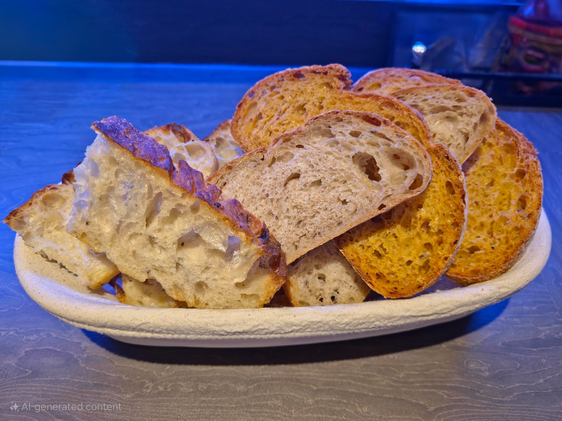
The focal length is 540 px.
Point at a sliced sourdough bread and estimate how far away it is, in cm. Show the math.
Position in the image: (326, 178)
Opposite edges: (227, 195), (426, 153)
Size in pixels = sqrt((426 - 227)^2 + (195 - 153)^2) = 203 px
Physical size ≈ 11.0 cm
Distance from the camera = focal length * physical size / size in pixels = 540 * 11.0 / 203 = 29.3 cm
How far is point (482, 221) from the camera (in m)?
0.302
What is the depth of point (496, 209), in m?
0.303
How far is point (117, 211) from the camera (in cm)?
25.8
